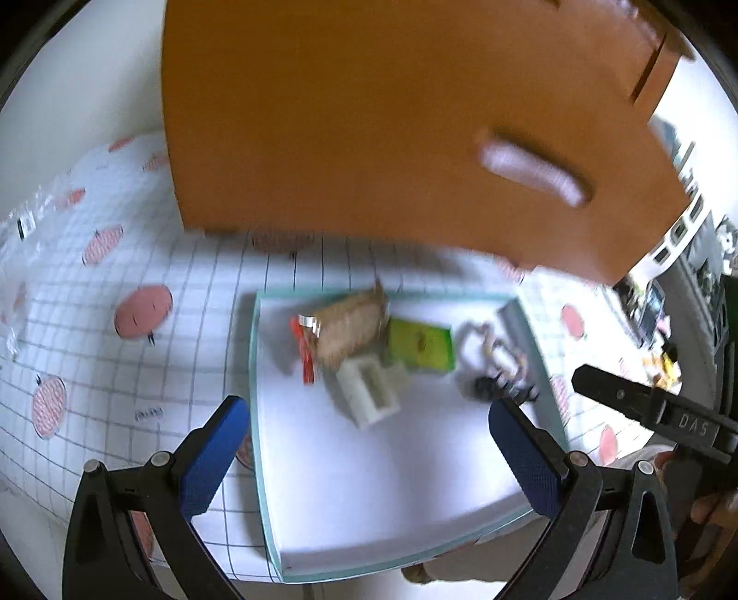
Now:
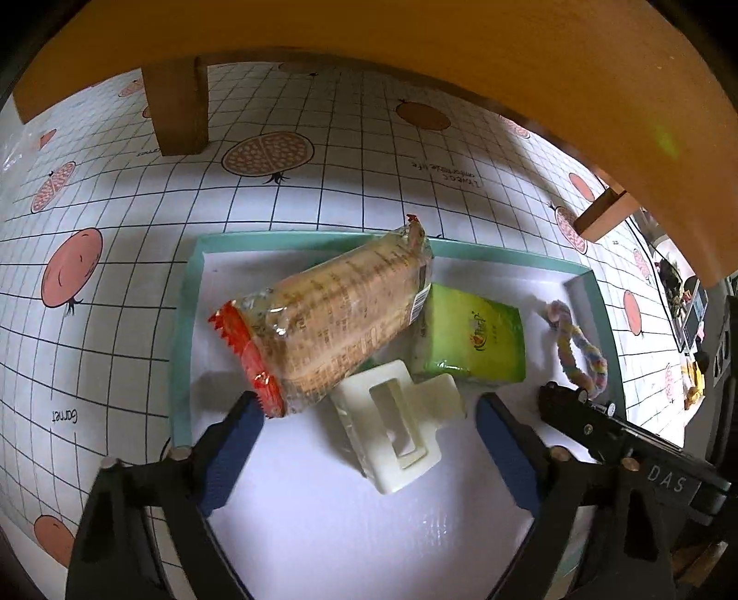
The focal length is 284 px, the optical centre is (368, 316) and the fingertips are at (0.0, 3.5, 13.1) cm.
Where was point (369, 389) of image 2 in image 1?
[357, 368]
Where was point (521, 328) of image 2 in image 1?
[450, 340]
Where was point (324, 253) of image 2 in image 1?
[329, 301]
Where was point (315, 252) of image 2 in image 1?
[324, 300]
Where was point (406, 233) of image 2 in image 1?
[373, 290]
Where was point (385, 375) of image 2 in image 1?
[367, 362]
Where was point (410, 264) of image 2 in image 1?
[376, 305]
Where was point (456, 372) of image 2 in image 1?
[408, 363]
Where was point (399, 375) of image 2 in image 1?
[375, 362]
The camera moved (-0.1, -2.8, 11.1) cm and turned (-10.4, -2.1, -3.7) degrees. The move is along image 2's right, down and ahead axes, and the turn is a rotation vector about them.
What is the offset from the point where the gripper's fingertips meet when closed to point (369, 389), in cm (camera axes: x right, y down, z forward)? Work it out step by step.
Same point in image 1: (357, 368)
Lens distortion: small
Corrected for the turn = (357, 368) rotated by (10.4, 2.1, 3.7) degrees = (366, 315)
Shift in y = 315 − 389 = -74 px
Pixels from centre = 315 − 316 = -1 px
Depth = (focal length × move down − pixels from centre × move ahead) / shift = (284 × (-2.8) − (-1) × 11.1) / (-74) = (-795.2 − (-11.1)) / (-74) = -784.1 / (-74) = 10.6 cm
Right of the camera = (x − centre x) × depth / focal length = (369 − 368) × 10.6 / 284 = 0.0 cm
Down from the camera = (y − centre y) × depth / focal length = (389 − 316) × 10.6 / 284 = 2.7 cm
From the fingertips = (right, down, depth) − fingertips = (0.0, 2.7, 10.6) − (0.0, 3.5, 13.1) = (0.0, -0.8, -2.5) cm
Between the fingers? maybe
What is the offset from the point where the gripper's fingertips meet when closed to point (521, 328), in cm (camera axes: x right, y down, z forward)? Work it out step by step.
Same point in image 1: (450, 340)
Lens distortion: too large to triangulate
Estimated depth ≈ 15.2 cm
Right of the camera ≈ 9.1 cm
Down from the camera ≈ 0.7 cm
From the fingertips = (right, down, depth) − fingertips = (9.1, 0.7, 15.2) − (0.0, 3.5, 13.1) = (9.1, -2.8, 2.1) cm
Between the fingers? no
